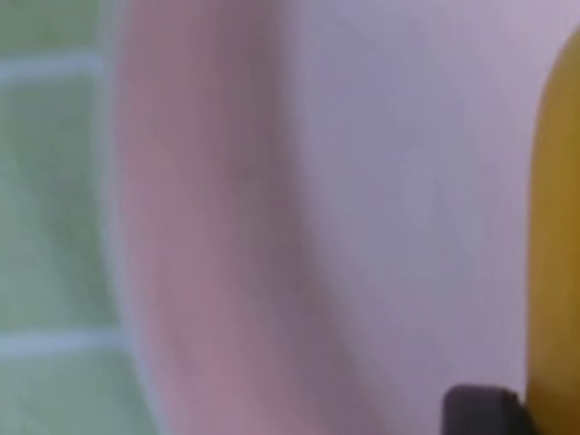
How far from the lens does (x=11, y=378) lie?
7.68 inches

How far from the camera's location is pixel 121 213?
0.162 metres

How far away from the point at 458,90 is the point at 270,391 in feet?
0.169

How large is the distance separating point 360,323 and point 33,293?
50 millimetres

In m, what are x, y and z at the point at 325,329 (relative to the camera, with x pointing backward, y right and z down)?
(-0.181, 0.005, 0.017)

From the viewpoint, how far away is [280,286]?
17.9 cm

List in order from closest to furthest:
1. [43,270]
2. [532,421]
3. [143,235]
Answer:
[532,421], [143,235], [43,270]

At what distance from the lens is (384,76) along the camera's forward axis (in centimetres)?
17.0

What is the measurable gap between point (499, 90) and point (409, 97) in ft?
0.041

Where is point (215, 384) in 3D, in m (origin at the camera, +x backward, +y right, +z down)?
(-0.174, -0.010, 0.024)

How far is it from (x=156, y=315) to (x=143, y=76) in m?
0.032

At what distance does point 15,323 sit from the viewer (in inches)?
7.57

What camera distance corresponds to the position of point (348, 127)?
17.3 centimetres

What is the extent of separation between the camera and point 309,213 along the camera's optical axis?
0.177 meters

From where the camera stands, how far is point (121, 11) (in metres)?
0.153

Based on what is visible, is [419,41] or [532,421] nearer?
[532,421]

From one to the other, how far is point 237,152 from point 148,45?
22 mm

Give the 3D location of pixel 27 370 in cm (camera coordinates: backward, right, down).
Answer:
(-19.4, -4.0, 2.4)

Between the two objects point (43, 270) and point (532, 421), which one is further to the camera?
point (43, 270)

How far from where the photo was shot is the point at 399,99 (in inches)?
6.70

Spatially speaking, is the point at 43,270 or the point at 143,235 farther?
the point at 43,270

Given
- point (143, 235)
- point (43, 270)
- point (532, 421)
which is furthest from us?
point (43, 270)

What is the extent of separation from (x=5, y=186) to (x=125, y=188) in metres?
0.032
